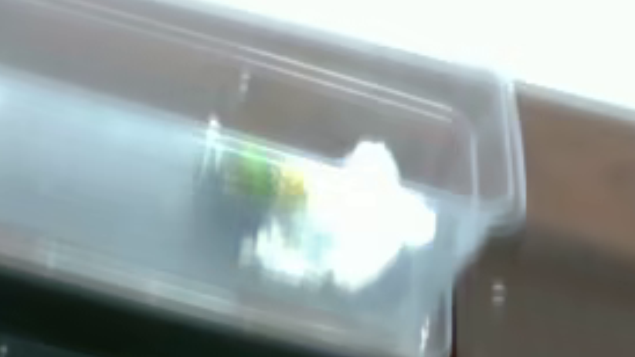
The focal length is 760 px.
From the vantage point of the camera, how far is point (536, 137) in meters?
0.596

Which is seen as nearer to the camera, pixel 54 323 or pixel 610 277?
pixel 54 323

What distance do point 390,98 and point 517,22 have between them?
0.241m

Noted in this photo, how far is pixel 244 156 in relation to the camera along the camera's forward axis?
313 mm

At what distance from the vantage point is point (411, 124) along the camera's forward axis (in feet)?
1.434

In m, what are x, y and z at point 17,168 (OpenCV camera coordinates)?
(-0.165, -0.006, 0.400)

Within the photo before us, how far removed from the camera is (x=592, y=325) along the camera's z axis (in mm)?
439

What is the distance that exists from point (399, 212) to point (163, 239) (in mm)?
119

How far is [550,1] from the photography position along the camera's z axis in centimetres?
61.8

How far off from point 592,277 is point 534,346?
86 mm

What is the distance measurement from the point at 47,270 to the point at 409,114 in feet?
0.704

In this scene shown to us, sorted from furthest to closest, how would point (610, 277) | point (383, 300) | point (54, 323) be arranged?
point (610, 277), point (383, 300), point (54, 323)

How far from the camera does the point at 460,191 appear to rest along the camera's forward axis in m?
0.399

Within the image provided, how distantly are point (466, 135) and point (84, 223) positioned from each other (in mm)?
207

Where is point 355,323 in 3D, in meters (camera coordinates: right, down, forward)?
(0.018, 0.074, 0.383)

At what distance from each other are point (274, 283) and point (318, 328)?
32 mm

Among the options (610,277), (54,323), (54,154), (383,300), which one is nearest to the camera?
(54,323)

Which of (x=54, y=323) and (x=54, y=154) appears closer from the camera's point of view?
(x=54, y=323)

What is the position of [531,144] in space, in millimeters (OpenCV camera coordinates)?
(157, -23, 584)

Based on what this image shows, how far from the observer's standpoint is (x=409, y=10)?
62.7 cm

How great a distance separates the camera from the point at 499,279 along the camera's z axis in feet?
1.467

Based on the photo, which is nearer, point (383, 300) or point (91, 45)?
point (383, 300)

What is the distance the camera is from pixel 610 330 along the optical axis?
0.440 m
